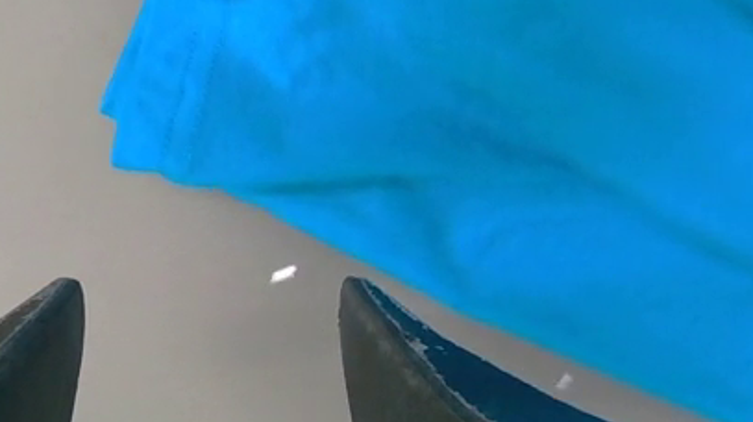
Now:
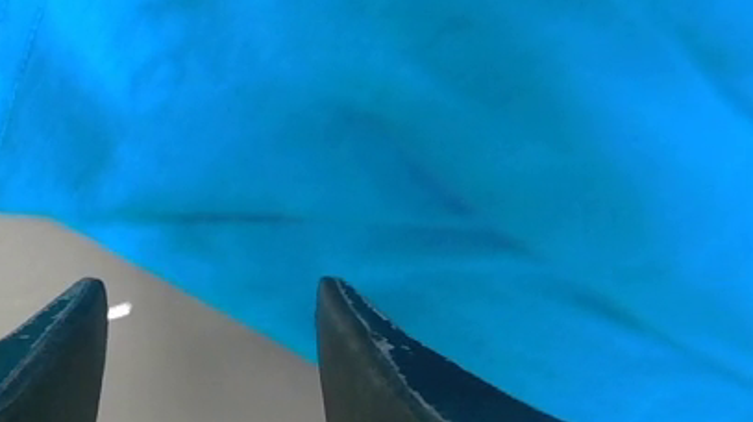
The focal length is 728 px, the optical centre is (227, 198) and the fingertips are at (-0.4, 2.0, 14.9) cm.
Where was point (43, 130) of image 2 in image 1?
[225, 123]
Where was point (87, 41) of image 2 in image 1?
[255, 57]
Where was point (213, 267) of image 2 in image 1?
[355, 225]
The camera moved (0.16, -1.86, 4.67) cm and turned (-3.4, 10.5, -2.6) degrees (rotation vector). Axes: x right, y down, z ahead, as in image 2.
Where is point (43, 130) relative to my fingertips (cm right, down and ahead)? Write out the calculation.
Same point in image 1: (225, 123)
Lens distortion: small
Corrected for the turn = (225, 123) rotated by (3.4, -10.5, 2.6) degrees = (94, 74)
Parallax in y = 74 - 130 = -56 px
Pixels from centre = 74 - 198 = -124 px
Depth = (focal length × move down - pixels from centre × move ahead) / parallax = (728 × (-1.86) - (-124) × 4.67) / (-56) = (-1354.08 - (-579.08)) / (-56) = -775 / (-56) = 13.8 cm
Right of the camera = (x - centre x) × depth / focal length = (43 - 227) × 13.8 / 728 = -3.5 cm
Down from the camera = (y - centre y) × depth / focal length = (130 - 198) × 13.8 / 728 = -1.3 cm
From the fingertips = (right, down, depth) - fingertips = (-3.5, -1.3, 13.8) - (-0.4, 2.0, 14.9) = (-3.1, -3.3, -1.1) cm
Between the fingers? no
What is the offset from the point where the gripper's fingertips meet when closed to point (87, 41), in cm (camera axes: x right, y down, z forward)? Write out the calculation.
Same point in image 1: (255, 57)
Lens distortion: small
Corrected for the turn = (255, 57) rotated by (3.4, -10.5, 2.6) degrees = (128, 8)
Parallax in x = 128 - 87 = 41 px
Pixels from centre = 128 - 227 = -99 px
Depth = (focal length × move right - pixels from centre × move ahead) / parallax = (728 × 0.16 - (-99) × 4.67) / 41 = (116.48 - (-462.33)) / 41 = 578.81 / 41 = 14.1 cm
Right of the camera = (x - centre x) × depth / focal length = (87 - 227) × 14.1 / 728 = -2.7 cm
Down from the camera = (y - centre y) × depth / focal length = (41 - 198) × 14.1 / 728 = -3.0 cm
From the fingertips = (right, down, depth) - fingertips = (-2.7, -3.0, 14.1) - (-0.4, 2.0, 14.9) = (-2.3, -5.0, -0.8) cm
Between the fingers? no
